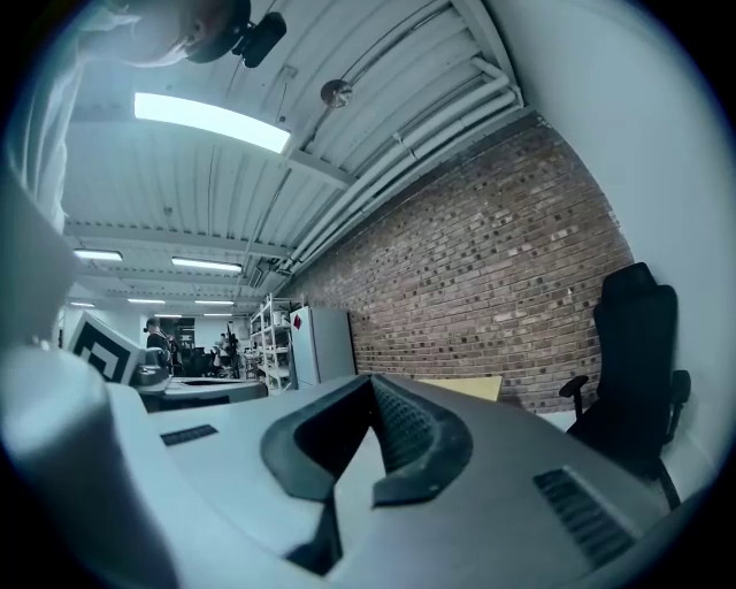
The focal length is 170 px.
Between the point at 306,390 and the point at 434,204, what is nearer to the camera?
the point at 306,390

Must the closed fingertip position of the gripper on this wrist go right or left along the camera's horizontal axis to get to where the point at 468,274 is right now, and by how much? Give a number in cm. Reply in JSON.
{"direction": "right", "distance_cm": 77.4}

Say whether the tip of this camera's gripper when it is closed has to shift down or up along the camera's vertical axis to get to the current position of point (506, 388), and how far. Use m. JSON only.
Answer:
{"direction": "down", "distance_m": 0.668}

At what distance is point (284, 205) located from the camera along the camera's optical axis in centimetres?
208.2

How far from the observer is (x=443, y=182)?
4.562 ft

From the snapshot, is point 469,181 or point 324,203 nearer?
point 469,181

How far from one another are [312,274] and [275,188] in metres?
1.675

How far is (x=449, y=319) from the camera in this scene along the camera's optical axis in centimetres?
132.9

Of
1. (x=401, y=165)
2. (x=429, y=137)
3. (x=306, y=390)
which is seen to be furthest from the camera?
(x=401, y=165)

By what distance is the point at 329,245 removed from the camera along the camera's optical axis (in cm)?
274.1

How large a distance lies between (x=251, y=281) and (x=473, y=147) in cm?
465.9

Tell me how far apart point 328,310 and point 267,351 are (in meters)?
1.885

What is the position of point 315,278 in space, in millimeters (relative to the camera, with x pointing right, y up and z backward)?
(-963, 160, -3004)

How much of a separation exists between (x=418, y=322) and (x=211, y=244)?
317.9cm

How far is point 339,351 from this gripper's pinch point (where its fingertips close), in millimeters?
1995

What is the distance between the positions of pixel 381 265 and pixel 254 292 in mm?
3887

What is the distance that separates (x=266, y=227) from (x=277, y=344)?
206.2cm

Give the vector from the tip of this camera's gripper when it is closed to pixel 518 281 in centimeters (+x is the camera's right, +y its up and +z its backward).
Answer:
(102.4, 9.8, -86.7)

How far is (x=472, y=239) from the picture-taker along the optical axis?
4.006 ft

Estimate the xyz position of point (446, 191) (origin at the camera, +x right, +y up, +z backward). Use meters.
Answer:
(0.695, 0.869, -1.369)

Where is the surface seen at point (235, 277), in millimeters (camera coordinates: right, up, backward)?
(-3340, 250, -3666)

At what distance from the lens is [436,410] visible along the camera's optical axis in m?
0.063

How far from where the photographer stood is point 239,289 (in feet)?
12.491

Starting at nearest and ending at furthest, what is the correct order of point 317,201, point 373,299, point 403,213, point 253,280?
point 403,213 → point 373,299 → point 317,201 → point 253,280

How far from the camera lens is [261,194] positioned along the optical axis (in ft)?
5.874

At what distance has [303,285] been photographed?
3.402m

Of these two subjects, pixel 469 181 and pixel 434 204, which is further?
pixel 434 204
